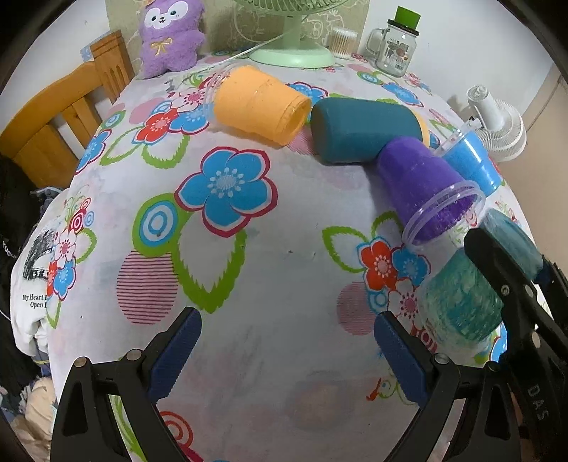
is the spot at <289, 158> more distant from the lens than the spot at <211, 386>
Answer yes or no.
Yes
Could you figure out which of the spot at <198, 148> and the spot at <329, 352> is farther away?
The spot at <198, 148>
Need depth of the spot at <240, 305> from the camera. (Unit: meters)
About 0.137 m
